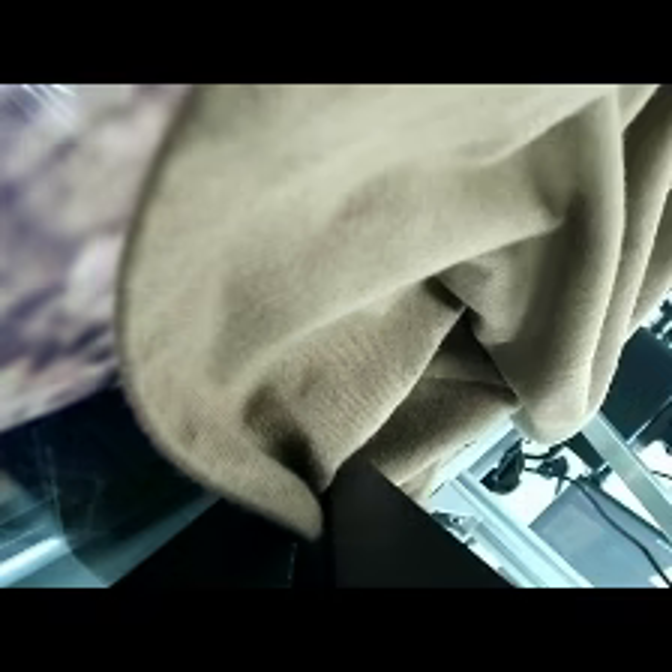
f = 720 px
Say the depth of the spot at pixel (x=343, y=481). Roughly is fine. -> 0.15 m
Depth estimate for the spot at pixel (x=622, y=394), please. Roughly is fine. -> 0.67 m
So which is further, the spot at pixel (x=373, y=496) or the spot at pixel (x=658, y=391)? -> the spot at pixel (x=658, y=391)
